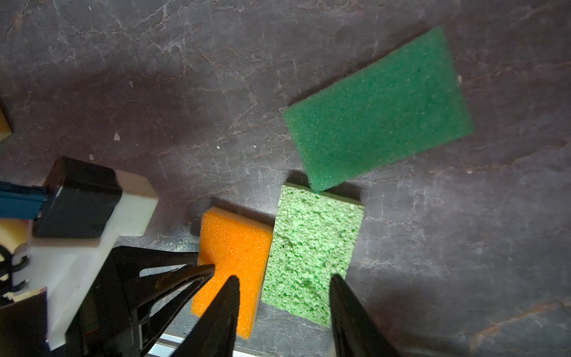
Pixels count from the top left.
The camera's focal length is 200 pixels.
(1) how to center the jaws on the dark green sponge at <393, 110>? left or right, up or down, how much
(1) right: 0.079 meters; down: 0.062 meters (2) left: 0.079 meters; down: 0.062 meters (3) left: 0.079 meters; up: 0.062 meters (4) right: 0.079 meters; up: 0.062 meters
Solution: (4)
(2) My fingers vs the orange sponge at <235, 238>: how far apart, left to right?
(1) right: 0.046 meters (2) left: 0.046 meters
Solution: (2)
(3) how far left or right do the fingers have to go to be in line with the light green sponge at <318, 221>
(1) left: 0.030 meters (2) right: 0.030 meters
Solution: (2)
